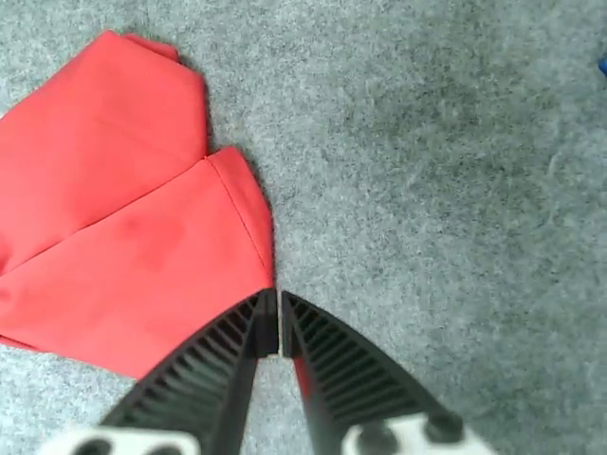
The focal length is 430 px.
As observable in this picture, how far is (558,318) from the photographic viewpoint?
232 mm

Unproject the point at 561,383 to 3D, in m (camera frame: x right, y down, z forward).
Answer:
(0.143, 0.085, 0.235)

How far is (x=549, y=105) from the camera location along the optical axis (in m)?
0.223

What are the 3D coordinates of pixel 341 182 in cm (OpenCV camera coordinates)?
(2.2, -2.5, 23.7)

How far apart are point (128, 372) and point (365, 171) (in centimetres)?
17.4

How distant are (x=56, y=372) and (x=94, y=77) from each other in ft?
0.586

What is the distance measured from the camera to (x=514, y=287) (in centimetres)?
23.3

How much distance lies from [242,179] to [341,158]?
5.6cm

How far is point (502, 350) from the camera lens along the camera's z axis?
23.7cm

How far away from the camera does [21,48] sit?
24.9 cm

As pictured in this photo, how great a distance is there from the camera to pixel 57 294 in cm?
23.0

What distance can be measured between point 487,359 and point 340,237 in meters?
0.106

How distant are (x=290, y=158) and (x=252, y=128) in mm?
27

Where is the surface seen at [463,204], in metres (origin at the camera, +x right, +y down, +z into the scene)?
(0.087, -0.013, 0.231)

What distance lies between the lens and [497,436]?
0.240m

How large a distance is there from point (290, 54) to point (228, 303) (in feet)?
0.460

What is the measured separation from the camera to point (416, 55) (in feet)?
0.744

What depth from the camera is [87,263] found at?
0.226m
